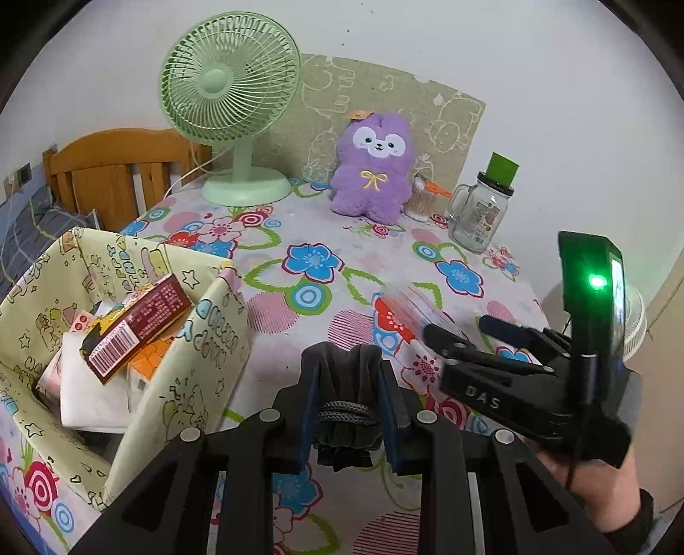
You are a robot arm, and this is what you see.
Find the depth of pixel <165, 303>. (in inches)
It's roughly 4.6 in from the lens.
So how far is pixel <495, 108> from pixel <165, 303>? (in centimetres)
60.8 cm or so.
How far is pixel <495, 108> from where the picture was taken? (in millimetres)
That's 360 mm.
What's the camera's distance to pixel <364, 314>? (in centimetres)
The camera is 27.1 cm from pixel <364, 314>.
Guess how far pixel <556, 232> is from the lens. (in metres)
I'd say 0.509 m.
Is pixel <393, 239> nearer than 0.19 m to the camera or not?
no
